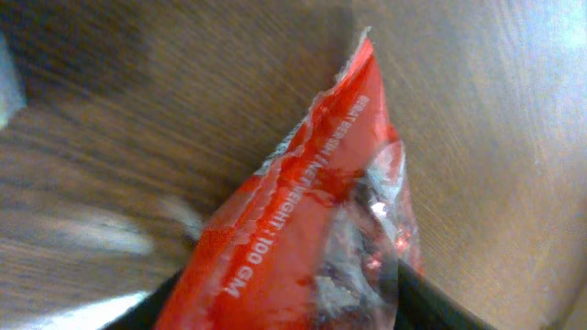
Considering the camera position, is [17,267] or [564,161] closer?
[17,267]

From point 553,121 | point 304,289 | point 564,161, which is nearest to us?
point 304,289

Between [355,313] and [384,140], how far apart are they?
50 mm

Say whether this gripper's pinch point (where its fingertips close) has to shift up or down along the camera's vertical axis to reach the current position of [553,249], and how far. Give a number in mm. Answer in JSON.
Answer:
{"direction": "down", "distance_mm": 74}

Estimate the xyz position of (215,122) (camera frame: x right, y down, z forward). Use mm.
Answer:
(-23, -13, 88)

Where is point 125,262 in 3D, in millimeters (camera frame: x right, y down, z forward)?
(-48, 28, 85)

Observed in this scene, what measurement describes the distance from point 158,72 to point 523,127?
0.246 metres

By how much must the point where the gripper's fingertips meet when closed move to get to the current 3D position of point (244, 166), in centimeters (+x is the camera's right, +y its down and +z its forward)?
(-1.5, -3.3, 0.2)

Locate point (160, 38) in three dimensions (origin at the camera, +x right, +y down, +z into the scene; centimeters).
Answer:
(-3.4, -3.2, 7.5)

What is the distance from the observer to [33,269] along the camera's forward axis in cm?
7.3

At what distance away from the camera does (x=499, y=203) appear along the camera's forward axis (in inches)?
9.04

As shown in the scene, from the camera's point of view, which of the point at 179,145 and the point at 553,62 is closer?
the point at 179,145

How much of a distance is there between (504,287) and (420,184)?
23.4 cm

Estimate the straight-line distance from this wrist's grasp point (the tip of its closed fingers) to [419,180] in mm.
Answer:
95

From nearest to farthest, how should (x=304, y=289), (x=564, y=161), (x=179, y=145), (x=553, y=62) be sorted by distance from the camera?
1. (x=304, y=289)
2. (x=179, y=145)
3. (x=553, y=62)
4. (x=564, y=161)

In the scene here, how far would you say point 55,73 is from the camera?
2.56 inches

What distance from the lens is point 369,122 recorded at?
87 millimetres

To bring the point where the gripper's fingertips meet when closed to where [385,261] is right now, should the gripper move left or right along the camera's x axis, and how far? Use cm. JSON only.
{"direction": "right", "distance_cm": 2.3}

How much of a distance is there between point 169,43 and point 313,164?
0.159ft

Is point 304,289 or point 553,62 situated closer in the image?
point 304,289

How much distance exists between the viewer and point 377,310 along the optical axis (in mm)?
65

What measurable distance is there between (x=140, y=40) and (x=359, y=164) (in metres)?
0.064

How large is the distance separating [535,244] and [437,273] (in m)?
0.203

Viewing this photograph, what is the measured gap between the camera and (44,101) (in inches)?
2.57

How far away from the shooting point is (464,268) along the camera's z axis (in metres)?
0.226

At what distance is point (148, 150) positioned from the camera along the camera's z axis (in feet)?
0.262

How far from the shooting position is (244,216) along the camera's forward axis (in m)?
0.068
